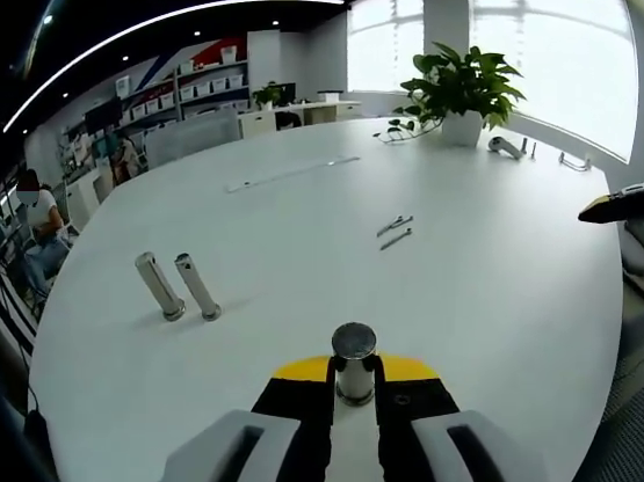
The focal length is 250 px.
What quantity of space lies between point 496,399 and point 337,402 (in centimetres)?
10.8

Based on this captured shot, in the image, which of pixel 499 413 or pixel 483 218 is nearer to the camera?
pixel 499 413

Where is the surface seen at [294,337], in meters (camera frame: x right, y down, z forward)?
(-0.022, 0.072, 0.174)

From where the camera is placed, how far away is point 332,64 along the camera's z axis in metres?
3.746

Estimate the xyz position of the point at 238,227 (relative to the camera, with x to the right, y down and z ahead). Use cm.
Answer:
(-11.2, -1.8, 31.7)

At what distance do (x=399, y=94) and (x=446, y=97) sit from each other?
2.756m

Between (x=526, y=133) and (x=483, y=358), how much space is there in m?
2.409

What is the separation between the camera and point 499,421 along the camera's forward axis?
0.304 feet

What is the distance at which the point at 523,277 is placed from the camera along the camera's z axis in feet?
0.626

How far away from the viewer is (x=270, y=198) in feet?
1.253

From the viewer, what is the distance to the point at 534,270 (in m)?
0.196

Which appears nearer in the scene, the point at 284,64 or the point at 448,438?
the point at 448,438

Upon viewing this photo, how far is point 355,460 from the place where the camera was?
0.314 ft

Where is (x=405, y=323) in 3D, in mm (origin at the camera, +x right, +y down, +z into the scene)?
(63, 64, 174)

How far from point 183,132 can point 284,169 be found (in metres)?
0.686

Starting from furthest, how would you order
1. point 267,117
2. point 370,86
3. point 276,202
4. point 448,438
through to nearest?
point 370,86
point 267,117
point 276,202
point 448,438

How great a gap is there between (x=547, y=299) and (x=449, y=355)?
134mm

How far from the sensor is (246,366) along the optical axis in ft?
0.507

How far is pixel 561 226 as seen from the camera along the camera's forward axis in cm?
26.0

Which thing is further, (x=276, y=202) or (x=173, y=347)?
(x=276, y=202)

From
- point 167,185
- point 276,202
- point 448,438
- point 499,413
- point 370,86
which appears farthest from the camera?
point 370,86

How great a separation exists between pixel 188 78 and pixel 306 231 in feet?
16.870

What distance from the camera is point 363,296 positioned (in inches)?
7.96
